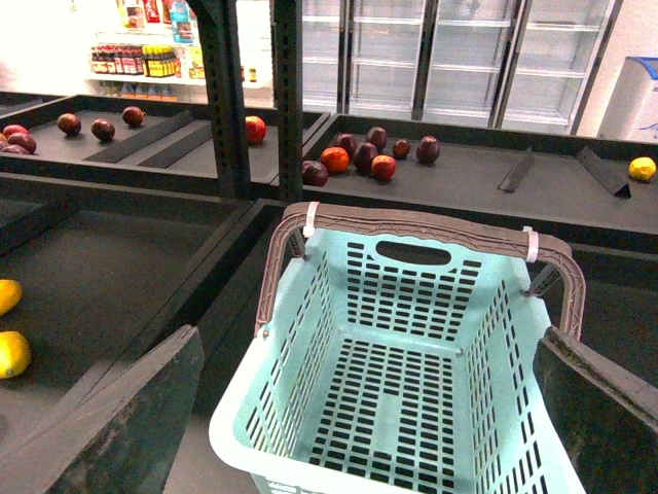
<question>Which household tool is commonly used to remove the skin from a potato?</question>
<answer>A vegetable peeler</answer>
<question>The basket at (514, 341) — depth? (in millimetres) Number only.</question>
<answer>435</answer>
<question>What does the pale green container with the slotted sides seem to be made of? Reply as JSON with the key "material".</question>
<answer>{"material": "plastic"}</answer>
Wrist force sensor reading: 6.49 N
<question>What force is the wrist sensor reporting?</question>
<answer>The wrist sensor is reporting 6.49 N.</answer>
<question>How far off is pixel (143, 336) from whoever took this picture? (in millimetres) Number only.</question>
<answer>575</answer>
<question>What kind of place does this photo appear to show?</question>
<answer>It appears to show a grocery store or a mock-up of one, with produce displays and shelves.</answer>
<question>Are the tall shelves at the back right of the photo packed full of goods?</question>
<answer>No, those shelves look empty.</answer>
